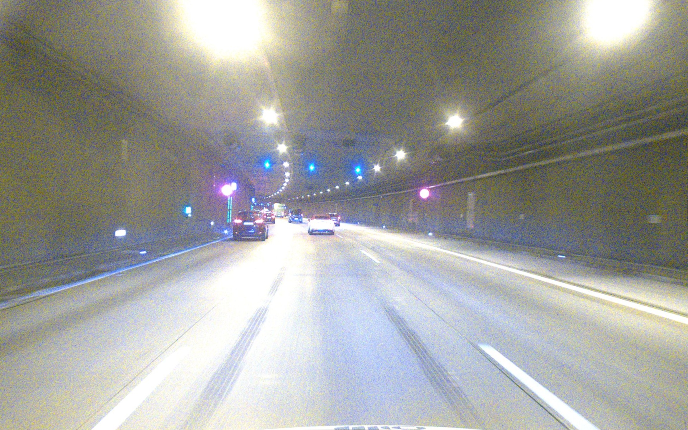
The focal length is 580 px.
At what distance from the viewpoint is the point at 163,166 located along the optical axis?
25150 mm

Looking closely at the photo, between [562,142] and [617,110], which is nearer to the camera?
[617,110]

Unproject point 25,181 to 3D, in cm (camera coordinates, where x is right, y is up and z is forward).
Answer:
(-741, 65, 1326)

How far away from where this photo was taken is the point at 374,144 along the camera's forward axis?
36074 millimetres

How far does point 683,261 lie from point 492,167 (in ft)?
54.0

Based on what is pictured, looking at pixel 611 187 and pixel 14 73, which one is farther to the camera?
pixel 611 187

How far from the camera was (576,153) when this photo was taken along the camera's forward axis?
21.2m

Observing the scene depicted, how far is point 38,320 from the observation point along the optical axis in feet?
26.5

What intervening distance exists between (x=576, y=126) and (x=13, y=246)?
60.1 ft

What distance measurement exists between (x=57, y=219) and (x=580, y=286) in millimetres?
12882

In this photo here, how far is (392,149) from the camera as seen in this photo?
1460 inches

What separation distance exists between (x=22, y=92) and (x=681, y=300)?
14.2m

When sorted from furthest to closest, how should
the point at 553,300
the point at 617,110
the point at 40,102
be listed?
the point at 617,110, the point at 40,102, the point at 553,300

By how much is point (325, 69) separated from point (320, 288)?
591 centimetres

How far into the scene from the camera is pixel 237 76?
16.5 m

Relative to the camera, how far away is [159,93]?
64.1 feet

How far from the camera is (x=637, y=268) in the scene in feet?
51.7

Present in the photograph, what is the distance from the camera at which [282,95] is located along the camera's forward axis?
18.8 meters

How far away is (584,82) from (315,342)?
11.2m

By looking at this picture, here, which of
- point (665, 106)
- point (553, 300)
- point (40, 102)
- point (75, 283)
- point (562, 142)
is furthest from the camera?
point (562, 142)

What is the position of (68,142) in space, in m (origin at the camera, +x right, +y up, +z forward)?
(-7.45, 1.74, 15.33)

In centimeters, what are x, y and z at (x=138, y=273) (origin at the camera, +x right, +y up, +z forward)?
(-520, -146, 1428)

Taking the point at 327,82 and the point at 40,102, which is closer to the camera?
the point at 40,102
